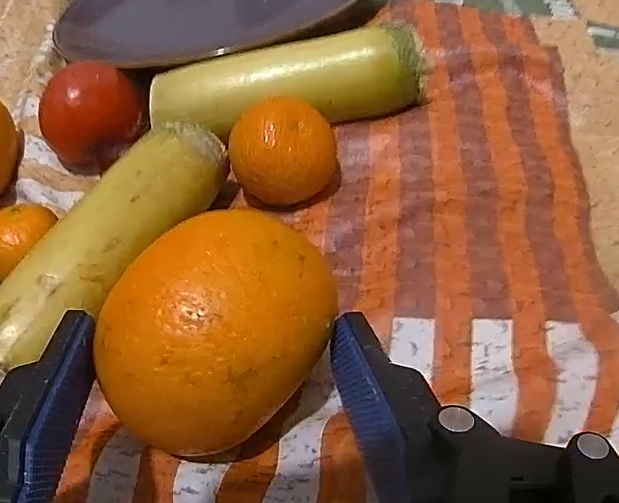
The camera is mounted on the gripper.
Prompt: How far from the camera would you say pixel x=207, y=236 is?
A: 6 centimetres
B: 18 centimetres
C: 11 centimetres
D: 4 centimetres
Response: C

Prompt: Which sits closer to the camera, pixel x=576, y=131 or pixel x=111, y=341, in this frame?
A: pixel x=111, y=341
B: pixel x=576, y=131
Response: A

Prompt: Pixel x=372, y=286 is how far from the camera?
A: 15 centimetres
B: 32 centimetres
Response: A

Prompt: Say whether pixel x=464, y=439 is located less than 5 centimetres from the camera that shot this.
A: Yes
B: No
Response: B

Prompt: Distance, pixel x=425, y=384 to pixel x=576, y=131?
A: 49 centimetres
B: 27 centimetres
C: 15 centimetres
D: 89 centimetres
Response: C

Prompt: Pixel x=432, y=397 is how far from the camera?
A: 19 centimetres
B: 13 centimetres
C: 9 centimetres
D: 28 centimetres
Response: C

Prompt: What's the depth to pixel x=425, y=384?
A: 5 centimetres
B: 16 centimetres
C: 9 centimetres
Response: C

